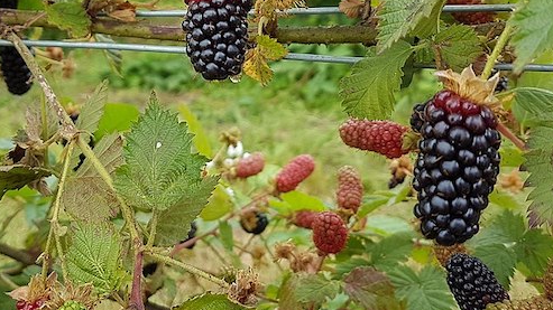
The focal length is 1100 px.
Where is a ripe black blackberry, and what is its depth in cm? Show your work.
Position in the image: (455, 159)
Opposite edges: (444, 244), (469, 69)
Apparent size = √((469 − 444)² + (244 − 69)²) = 177 px
True size ≈ 4.4 cm
Depth = focal length × true size / apparent size = 1100 × 4.4 / 177 = 27.3 cm
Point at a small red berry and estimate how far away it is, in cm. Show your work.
Position in the image: (375, 137)
Opposite edges: (339, 130), (403, 141)
Apparent size = √((403 − 339)² + (141 − 130)²) = 65 px
True size ≈ 2.3 cm
Depth = focal length × true size / apparent size = 1100 × 2.3 / 65 = 38.9 cm
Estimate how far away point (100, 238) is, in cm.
29.7
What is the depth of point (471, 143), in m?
0.27
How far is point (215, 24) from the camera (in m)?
0.30
